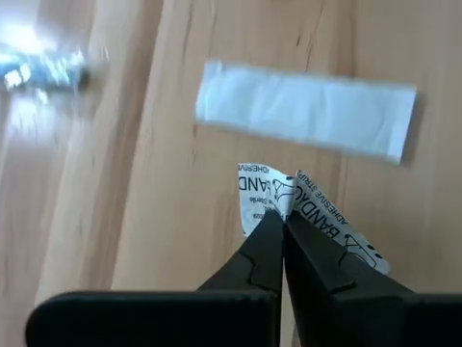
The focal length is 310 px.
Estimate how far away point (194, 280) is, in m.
0.136
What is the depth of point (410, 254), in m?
0.113
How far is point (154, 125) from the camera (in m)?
0.152
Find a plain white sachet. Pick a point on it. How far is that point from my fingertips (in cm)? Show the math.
Where the fingertips would meet: pixel (281, 230), depth ≈ 11.0 cm
Plain white sachet: pixel (339, 114), depth ≈ 12.6 cm
Forward = object depth - fingertip depth = 12.6 - 11.0 = 1.6 cm
Right of the fingertips ≈ 2.5 cm
Down from the fingertips ≈ -4.4 cm
Straight-line distance = sqrt(forward^2 + right^2 + down^2) = sqrt(1.6^2 + 2.5^2 + (-4.4)^2) = 5.3 cm
